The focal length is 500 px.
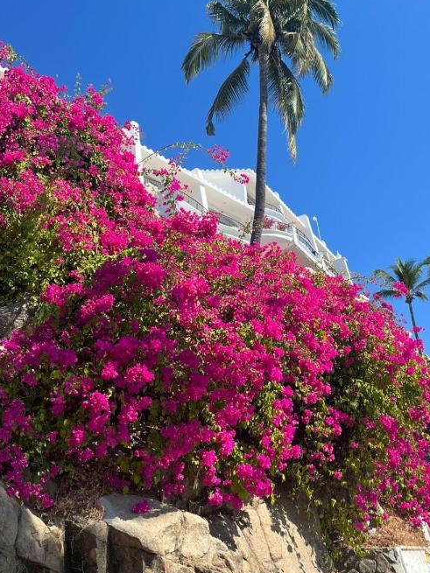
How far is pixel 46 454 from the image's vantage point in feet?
17.5

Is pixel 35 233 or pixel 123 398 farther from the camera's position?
pixel 35 233

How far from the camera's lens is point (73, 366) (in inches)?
223

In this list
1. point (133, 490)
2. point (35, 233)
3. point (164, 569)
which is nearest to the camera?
point (164, 569)

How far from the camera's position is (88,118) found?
10471mm

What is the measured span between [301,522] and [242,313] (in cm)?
318

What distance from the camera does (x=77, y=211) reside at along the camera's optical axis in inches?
326

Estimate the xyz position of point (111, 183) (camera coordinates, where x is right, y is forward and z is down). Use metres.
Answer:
(-2.10, 10.08, -2.10)

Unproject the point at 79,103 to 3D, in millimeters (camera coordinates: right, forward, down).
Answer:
(-2902, 10497, -3911)

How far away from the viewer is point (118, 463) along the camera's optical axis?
5509 millimetres

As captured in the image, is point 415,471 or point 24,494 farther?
point 415,471

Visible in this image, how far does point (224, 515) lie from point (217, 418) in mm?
1369

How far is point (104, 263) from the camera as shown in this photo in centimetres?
713

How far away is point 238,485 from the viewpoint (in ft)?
19.7

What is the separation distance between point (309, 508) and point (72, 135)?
801 cm

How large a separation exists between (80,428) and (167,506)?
1.28 m

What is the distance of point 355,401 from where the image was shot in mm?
7809

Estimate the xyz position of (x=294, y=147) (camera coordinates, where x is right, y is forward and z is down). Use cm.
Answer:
(274, 1706, -480)

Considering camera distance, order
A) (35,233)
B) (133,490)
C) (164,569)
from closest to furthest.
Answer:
1. (164,569)
2. (133,490)
3. (35,233)

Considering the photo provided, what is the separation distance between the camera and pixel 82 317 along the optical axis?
6097 millimetres

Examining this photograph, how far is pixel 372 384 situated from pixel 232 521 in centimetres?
310

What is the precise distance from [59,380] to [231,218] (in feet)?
92.4

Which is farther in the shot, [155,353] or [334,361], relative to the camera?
[334,361]
